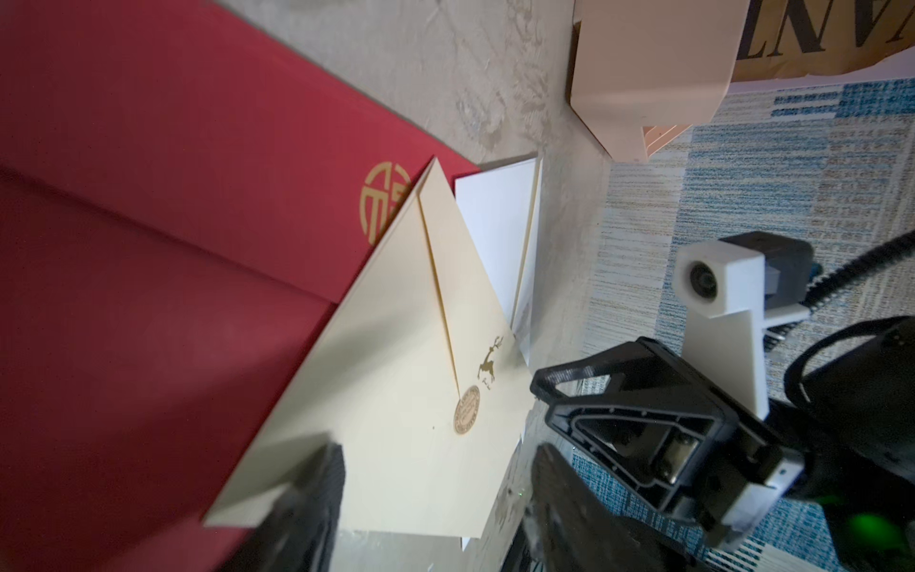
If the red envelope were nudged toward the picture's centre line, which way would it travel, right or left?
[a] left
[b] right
b

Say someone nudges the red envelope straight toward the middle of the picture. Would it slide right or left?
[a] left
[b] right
b

